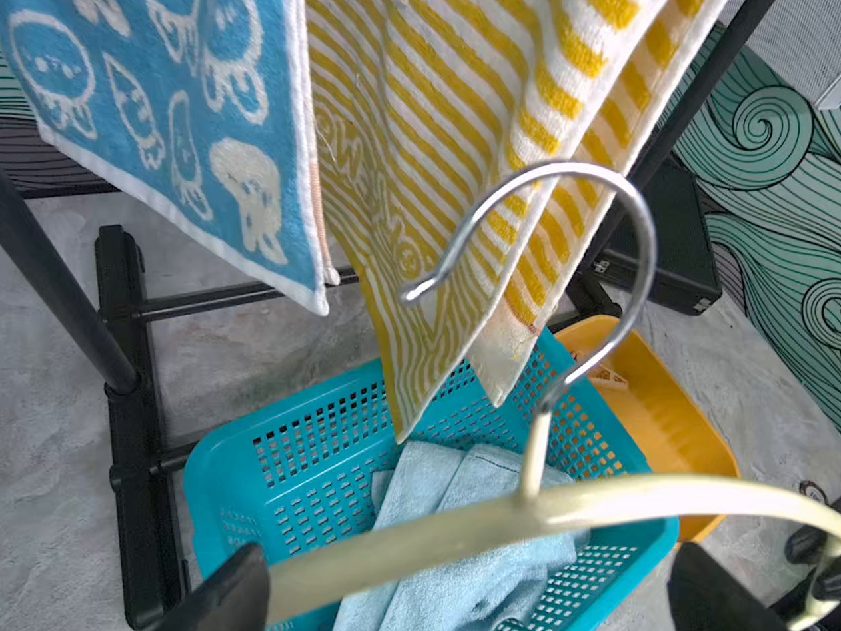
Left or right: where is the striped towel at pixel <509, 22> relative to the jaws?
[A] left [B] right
[B]
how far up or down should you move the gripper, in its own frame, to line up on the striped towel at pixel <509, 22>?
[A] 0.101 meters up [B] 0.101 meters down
[A]
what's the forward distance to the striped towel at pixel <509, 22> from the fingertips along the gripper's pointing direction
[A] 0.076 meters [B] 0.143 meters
[B]
